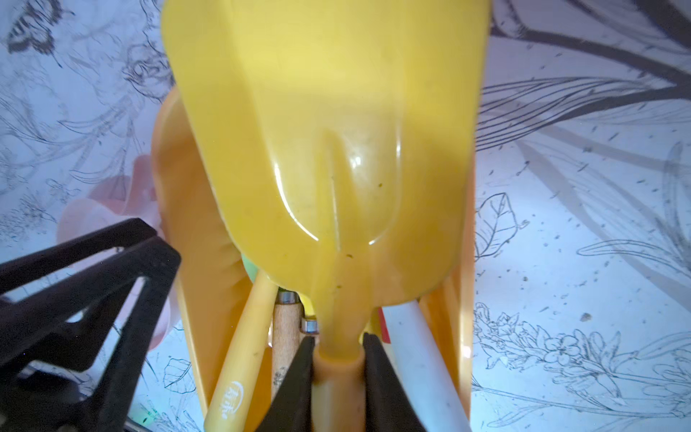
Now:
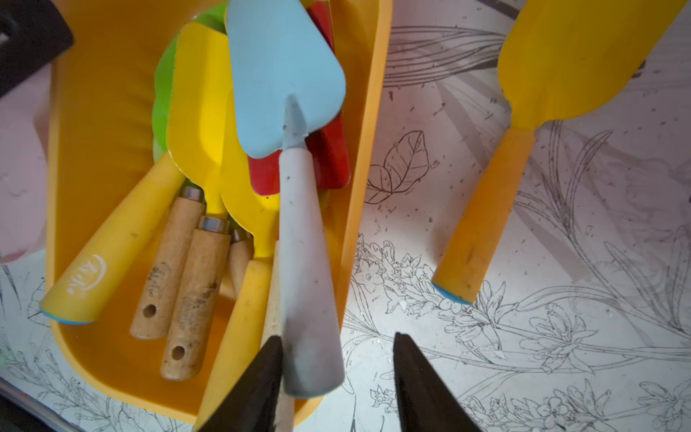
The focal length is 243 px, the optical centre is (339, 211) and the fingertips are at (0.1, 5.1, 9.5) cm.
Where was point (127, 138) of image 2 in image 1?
[224, 264]
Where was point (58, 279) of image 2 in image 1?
[210, 403]
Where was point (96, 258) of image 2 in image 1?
[235, 384]
